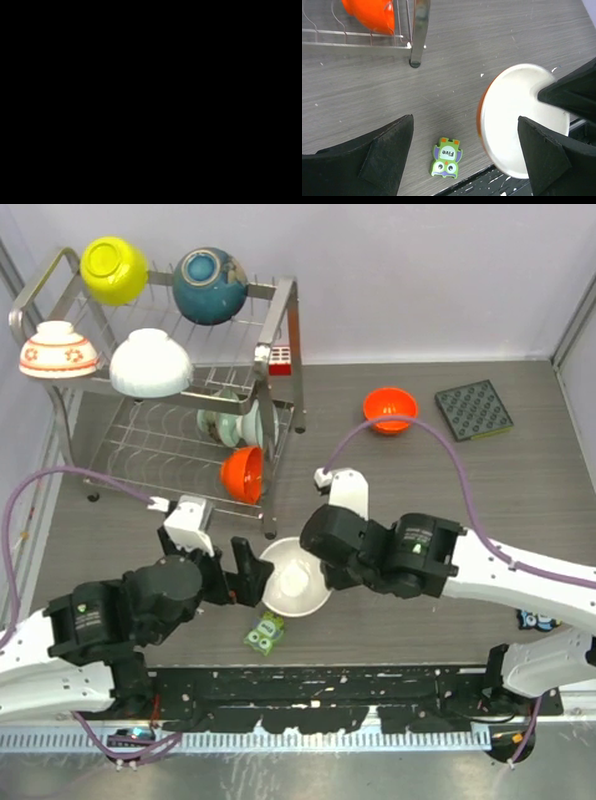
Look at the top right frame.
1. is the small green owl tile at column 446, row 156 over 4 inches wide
No.
